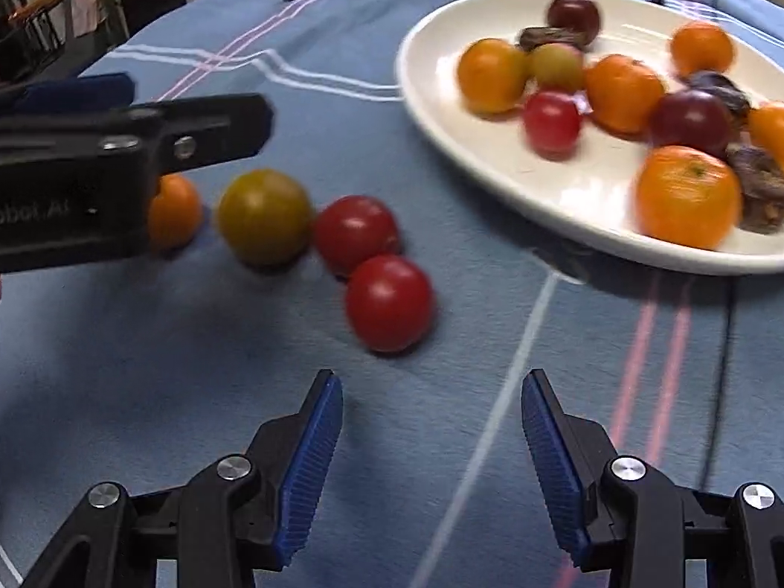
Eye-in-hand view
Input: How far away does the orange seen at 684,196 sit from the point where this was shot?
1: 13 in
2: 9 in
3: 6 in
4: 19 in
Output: 3
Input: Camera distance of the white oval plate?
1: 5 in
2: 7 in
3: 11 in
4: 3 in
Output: 2
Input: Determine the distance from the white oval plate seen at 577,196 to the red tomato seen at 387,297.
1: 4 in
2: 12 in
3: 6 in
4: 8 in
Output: 1
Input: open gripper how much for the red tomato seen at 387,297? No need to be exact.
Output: 1 in
